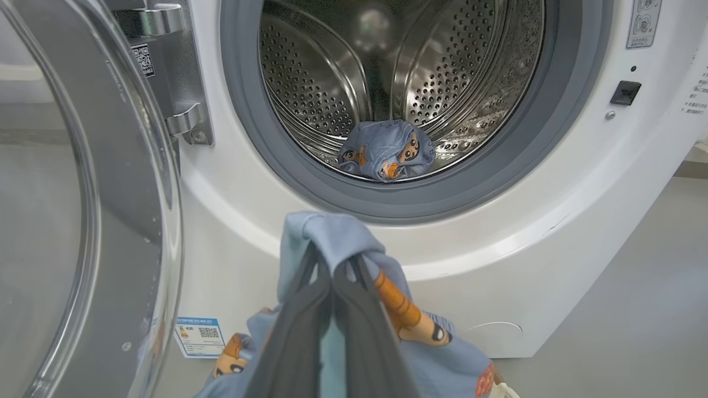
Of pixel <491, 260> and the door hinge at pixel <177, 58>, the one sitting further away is pixel <491, 260>.
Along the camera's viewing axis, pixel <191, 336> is 43.6 centimeters out.
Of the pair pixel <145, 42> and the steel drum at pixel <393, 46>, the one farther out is the steel drum at pixel <393, 46>.
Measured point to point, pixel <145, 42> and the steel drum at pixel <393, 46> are 42.9 centimeters apart.
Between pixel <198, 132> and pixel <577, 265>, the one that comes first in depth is pixel <198, 132>.
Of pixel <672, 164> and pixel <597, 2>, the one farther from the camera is pixel <672, 164>.
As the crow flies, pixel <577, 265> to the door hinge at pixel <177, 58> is 47.5 centimeters.
